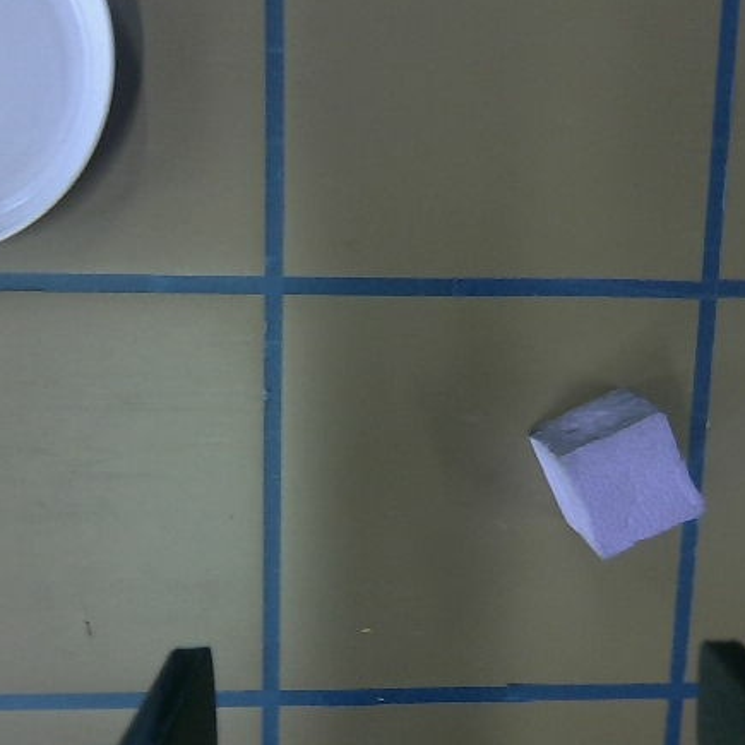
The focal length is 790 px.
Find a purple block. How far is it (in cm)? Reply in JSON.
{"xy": [619, 473], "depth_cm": 38.4}
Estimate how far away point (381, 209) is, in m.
0.423
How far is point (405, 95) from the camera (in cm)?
41.5
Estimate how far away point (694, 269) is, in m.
0.436
